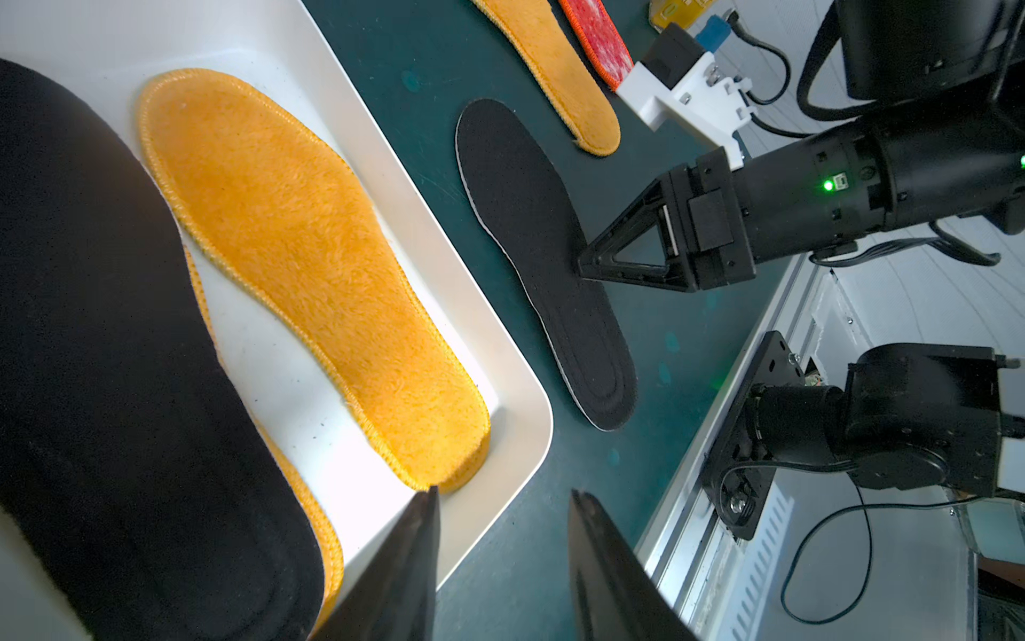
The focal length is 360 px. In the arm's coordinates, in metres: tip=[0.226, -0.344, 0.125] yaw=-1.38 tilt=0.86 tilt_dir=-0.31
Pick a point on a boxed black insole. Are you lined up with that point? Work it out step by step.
Boxed black insole: pixel (110, 361)
Going straight down, the gripper lands at: (409, 466)
Gap right in the image ≈ -0.113 m
Gap up in the image ≈ 0.041 m
Image right, in the arm's axes = (cos(yaw), sin(yaw)) = (cos(-1.38), sin(-1.38)) = (0.190, -0.982)
Image up, in the arm's axes = (-sin(yaw), cos(yaw)) = (0.982, 0.190)
Move = gap right * image right + gap up * image up = -0.113 * (0.190, -0.982) + 0.041 * (0.982, 0.190) = (0.019, 0.119) m
New position = tip + move = (0.226, -0.344) + (0.019, 0.119) = (0.245, -0.225) m
Distance to move = sqrt(0.019^2 + 0.119^2) = 0.121 m
Lined up (within 0.02 m)? 0.121 >= 0.02, so no
